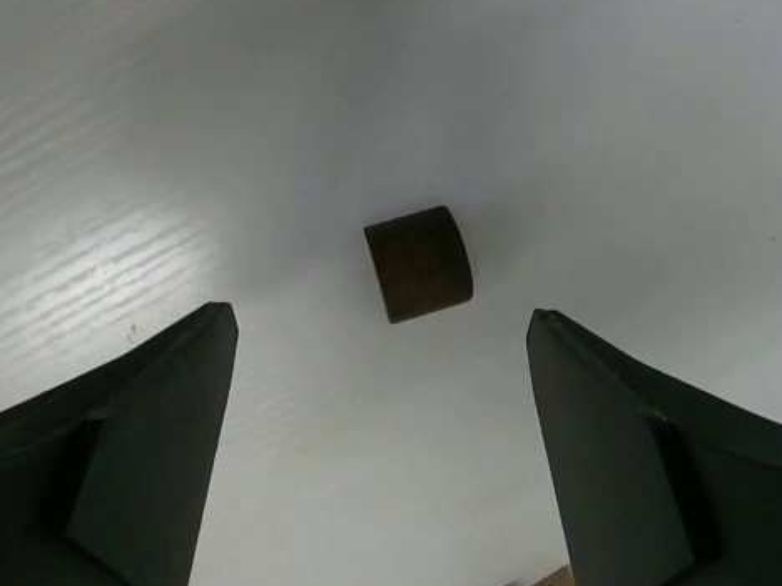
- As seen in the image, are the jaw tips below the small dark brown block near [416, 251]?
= yes
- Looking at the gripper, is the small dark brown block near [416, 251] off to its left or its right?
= right
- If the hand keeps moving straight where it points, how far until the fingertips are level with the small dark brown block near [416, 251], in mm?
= 56
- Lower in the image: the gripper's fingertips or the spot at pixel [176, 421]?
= the spot at pixel [176, 421]
